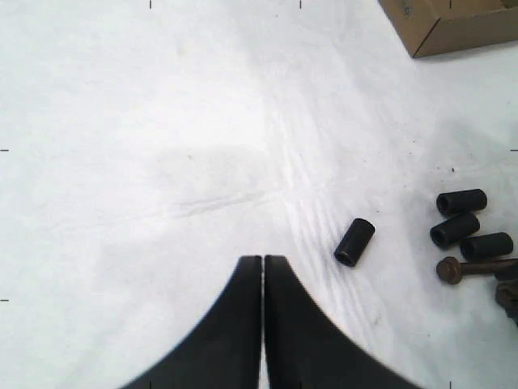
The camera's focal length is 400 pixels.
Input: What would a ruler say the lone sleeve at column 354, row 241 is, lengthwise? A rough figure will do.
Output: Looks like 4 cm.
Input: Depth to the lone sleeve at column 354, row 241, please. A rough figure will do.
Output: It's roughly 29 cm from the lens.
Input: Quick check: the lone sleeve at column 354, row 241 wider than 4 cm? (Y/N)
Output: N
